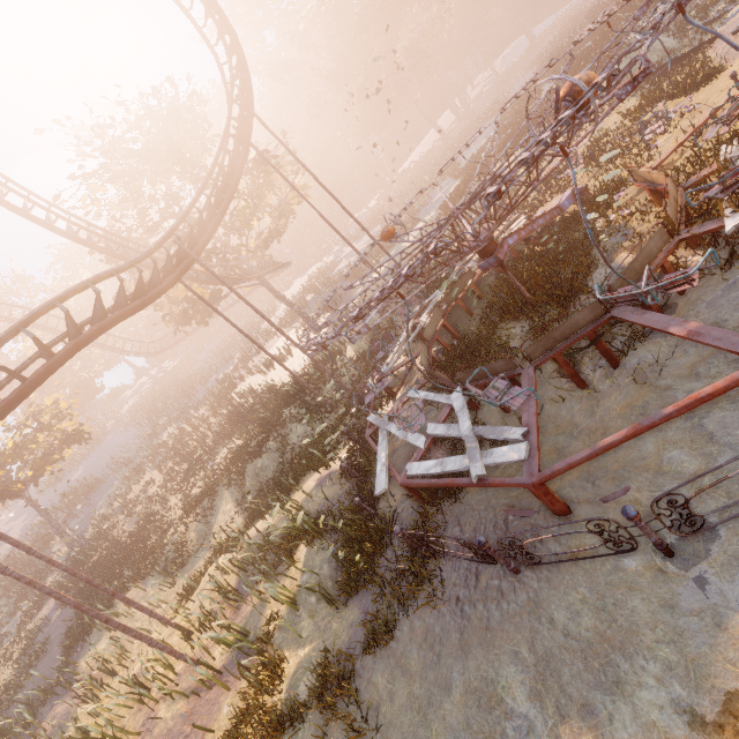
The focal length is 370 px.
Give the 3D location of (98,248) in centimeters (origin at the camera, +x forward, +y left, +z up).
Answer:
(1970, 1444, 643)

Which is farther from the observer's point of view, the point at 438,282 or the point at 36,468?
the point at 36,468

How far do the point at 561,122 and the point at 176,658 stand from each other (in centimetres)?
1594

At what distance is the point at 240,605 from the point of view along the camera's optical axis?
11805mm

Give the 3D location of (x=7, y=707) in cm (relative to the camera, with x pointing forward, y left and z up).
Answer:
(1702, 1667, -1555)

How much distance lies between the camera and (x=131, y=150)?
2103cm

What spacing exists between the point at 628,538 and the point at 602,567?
0.69 meters

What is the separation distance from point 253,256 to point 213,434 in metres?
14.9

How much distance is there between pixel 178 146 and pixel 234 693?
27.1 m

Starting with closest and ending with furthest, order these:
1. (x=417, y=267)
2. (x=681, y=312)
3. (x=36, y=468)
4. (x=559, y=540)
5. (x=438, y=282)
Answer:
(x=559, y=540), (x=681, y=312), (x=438, y=282), (x=417, y=267), (x=36, y=468)

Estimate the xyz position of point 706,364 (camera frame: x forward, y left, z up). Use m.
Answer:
(5.64, -5.13, 0.08)

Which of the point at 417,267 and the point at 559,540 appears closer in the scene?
the point at 559,540

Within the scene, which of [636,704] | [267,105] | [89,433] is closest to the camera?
[636,704]

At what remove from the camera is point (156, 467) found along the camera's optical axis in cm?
3186

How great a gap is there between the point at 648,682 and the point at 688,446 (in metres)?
2.92

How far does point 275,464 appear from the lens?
18.5 m

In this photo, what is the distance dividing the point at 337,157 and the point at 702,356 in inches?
2673

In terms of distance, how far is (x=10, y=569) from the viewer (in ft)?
29.4

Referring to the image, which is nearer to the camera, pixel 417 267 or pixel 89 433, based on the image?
pixel 417 267

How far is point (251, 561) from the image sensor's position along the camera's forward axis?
1322cm

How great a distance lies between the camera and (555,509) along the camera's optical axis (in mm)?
5625

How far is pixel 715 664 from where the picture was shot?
140 inches

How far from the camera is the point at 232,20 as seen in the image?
5281cm
